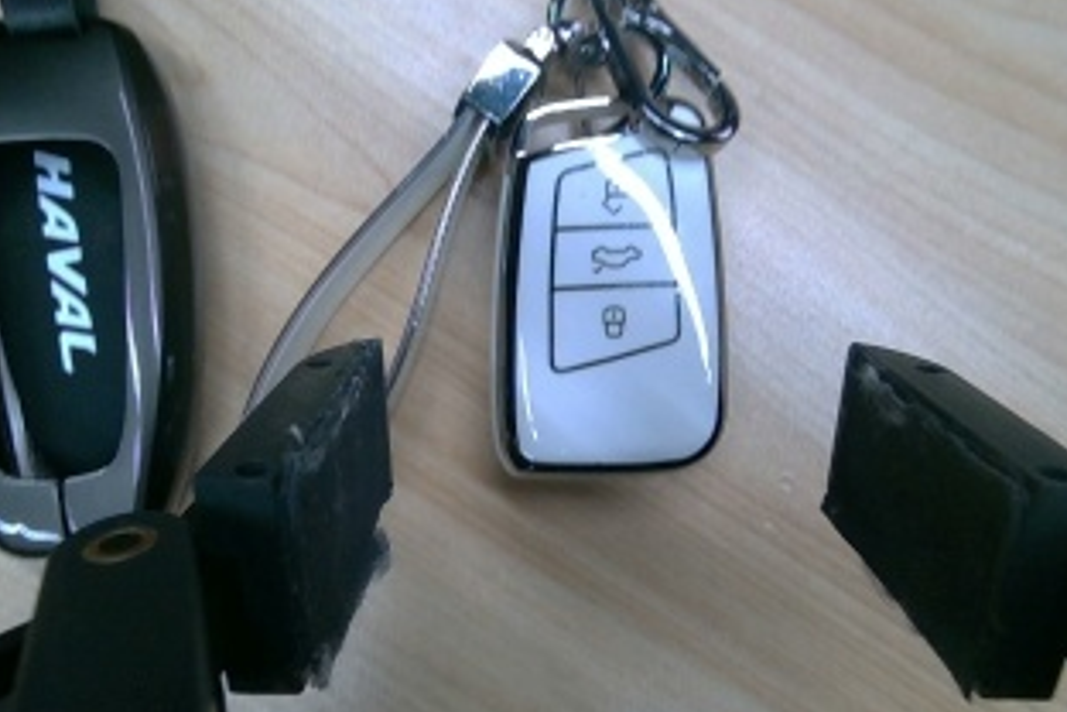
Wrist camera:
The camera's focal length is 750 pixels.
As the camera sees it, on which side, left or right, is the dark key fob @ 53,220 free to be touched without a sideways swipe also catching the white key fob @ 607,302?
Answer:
Left.
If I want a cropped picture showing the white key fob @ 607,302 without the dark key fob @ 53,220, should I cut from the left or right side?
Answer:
Left.
